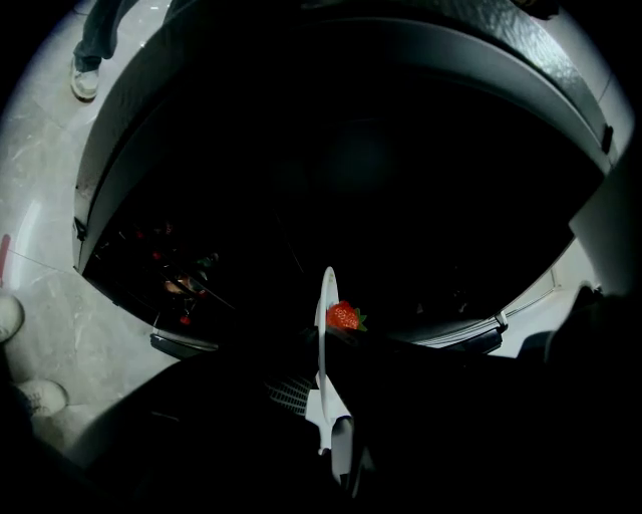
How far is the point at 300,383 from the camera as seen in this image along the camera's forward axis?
8.1 cm

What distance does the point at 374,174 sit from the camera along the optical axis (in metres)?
0.323

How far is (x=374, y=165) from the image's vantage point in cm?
30.9

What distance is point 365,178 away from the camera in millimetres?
331

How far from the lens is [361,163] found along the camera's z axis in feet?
1.015

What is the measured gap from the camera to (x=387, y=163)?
0.303m
